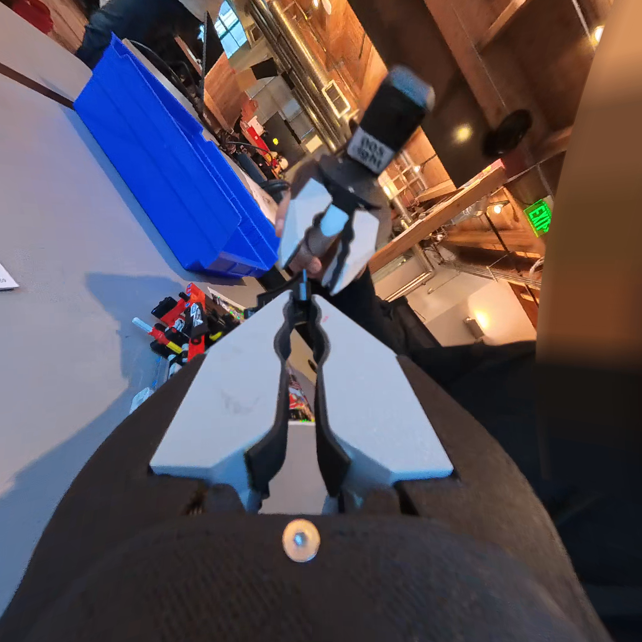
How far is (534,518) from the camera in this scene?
5.8cm

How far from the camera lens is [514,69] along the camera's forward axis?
3390 mm

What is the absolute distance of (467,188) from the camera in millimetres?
3810

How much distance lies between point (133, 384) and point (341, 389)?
0.189 m

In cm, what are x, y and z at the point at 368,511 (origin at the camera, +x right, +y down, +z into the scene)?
(0.8, 3.5, 5.7)

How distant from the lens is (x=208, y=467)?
6.2 centimetres

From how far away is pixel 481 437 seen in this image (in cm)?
7.2

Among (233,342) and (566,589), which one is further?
(233,342)

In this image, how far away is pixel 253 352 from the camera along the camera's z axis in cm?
9.5

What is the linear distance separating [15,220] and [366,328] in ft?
1.281

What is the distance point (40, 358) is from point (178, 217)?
25.9cm

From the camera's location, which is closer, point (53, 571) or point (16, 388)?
point (53, 571)

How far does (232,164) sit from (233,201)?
11.05 inches

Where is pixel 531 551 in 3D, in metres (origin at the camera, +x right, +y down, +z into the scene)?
(0.035, 0.039, 0.054)

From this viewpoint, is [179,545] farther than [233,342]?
No

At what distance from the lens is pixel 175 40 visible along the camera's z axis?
211.0 cm

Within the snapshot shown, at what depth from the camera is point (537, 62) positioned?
10.399ft
